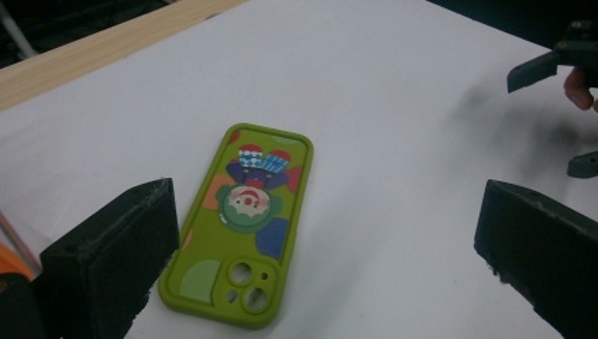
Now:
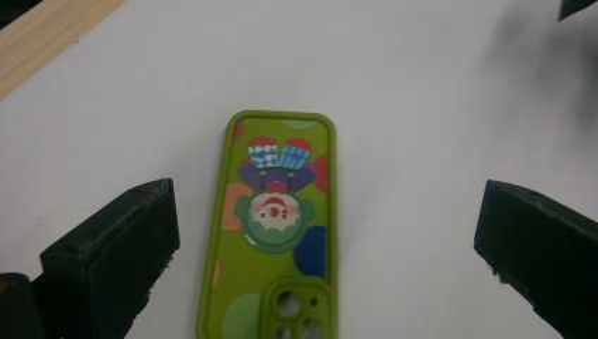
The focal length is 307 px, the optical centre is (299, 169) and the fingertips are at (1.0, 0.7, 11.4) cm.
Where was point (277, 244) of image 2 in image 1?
[244, 225]
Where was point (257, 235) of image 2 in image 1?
[229, 216]
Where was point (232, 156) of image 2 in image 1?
[224, 154]
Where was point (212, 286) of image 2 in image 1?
[181, 247]
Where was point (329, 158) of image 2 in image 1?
[303, 169]
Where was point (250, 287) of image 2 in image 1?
[213, 255]
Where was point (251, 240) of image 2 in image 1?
[223, 219]
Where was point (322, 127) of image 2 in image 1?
[302, 146]
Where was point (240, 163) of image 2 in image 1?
[229, 160]
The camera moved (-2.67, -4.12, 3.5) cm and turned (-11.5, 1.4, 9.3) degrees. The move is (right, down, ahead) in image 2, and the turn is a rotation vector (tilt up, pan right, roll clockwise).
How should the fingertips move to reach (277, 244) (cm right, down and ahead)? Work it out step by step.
Match in image 1: (244, 225)
Lens distortion: small
Corrected for the turn = (244, 225) rotated by (11.5, -1.4, -9.3) degrees = (242, 172)
Shift in y = 172 - 244 = -72 px
Pixels from centre = 172 - 169 = 3 px
Depth = (focal length * move down - pixels from centre * move ahead) / shift = (307 * (-4.12) - 3 * 3.5) / (-72) = (-1264.84 - 10.5) / (-72) = -1275.34 / (-72) = 17.7 cm
Right of the camera = (x - centre x) * depth / focal length = (277 - 299) * 17.7 / 307 = -1.3 cm
Down from the camera = (y - centre y) * depth / focal length = (244 - 169) * 17.7 / 307 = 4.3 cm
From the fingertips = (right, down, depth) - fingertips = (-1.3, 4.3, 17.7) - (1.0, 0.7, 11.4) = (-2.3, 3.6, 6.3) cm
Between the fingers? no
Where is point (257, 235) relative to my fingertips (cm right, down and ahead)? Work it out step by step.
Match in image 1: (229, 216)
Lens distortion: small
Corrected for the turn = (229, 216) rotated by (11.5, -1.4, -9.3) degrees = (226, 166)
Shift in y = 166 - 235 = -69 px
Pixels from centre = 166 - 169 = -3 px
Depth = (focal length * move down - pixels from centre * move ahead) / shift = (307 * (-4.12) - (-3) * 3.5) / (-69) = (-1264.84 - (-10.5)) / (-69) = -1254.34 / (-69) = 18.2 cm
Right of the camera = (x - centre x) * depth / focal length = (257 - 299) * 18.2 / 307 = -2.5 cm
Down from the camera = (y - centre y) * depth / focal length = (235 - 169) * 18.2 / 307 = 3.9 cm
From the fingertips = (right, down, depth) - fingertips = (-2.5, 3.9, 18.2) - (1.0, 0.7, 11.4) = (-3.5, 3.2, 6.8) cm
Between the fingers? no
